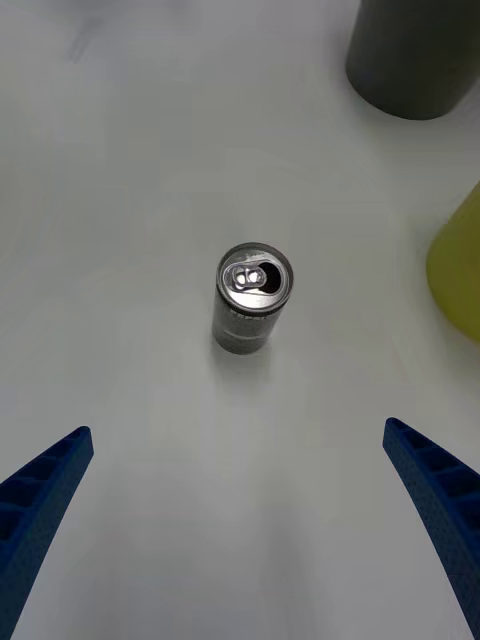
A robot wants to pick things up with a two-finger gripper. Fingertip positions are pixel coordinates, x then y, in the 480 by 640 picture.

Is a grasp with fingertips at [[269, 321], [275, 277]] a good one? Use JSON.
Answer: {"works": false, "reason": "too_narrow"}

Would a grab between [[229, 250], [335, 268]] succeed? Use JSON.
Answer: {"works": false, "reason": "slips"}

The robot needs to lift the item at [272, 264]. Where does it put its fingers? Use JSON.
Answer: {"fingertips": [[200, 276], [294, 313]]}

